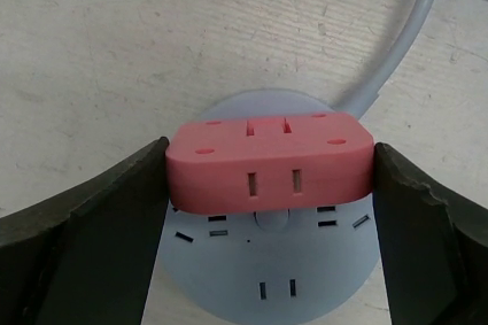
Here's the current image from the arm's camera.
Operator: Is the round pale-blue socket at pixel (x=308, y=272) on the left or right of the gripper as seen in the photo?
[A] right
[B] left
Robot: A
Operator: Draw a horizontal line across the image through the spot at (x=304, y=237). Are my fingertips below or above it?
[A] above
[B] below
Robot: A
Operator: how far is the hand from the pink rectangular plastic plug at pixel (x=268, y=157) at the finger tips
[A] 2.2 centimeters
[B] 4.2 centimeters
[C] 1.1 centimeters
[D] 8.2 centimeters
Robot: A
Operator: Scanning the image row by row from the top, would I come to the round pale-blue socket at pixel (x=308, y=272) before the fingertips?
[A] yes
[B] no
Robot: B
